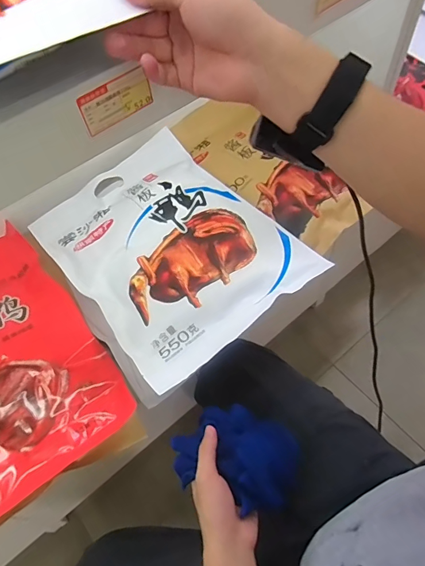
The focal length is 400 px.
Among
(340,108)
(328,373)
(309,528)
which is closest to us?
(340,108)

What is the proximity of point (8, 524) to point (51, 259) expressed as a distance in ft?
2.15

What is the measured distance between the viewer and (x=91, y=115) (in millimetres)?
350

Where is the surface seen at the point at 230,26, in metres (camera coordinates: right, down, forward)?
(0.012, -0.177, 0.278)

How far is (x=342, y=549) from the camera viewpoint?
450mm

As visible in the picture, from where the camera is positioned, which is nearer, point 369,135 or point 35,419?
point 369,135

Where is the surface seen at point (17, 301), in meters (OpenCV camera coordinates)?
(-0.316, 0.030, 0.652)

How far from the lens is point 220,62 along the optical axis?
295mm

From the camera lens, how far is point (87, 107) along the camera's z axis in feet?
1.13

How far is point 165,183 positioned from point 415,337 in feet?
2.82

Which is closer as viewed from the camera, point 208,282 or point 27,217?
point 208,282

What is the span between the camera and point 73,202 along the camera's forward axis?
73.0 centimetres

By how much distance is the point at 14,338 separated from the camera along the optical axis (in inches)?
23.54

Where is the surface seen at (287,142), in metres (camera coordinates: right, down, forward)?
(0.062, -0.117, 0.334)

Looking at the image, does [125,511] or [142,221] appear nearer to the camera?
[142,221]

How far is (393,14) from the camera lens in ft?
1.92

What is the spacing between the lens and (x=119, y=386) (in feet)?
1.78

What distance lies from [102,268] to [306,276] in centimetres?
32.3

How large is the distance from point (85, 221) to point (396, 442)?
3.385 feet

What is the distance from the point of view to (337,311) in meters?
1.28

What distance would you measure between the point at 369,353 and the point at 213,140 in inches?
31.31

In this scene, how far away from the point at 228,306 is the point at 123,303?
16.4cm

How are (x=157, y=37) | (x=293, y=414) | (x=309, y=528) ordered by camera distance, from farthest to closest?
(x=293, y=414), (x=309, y=528), (x=157, y=37)
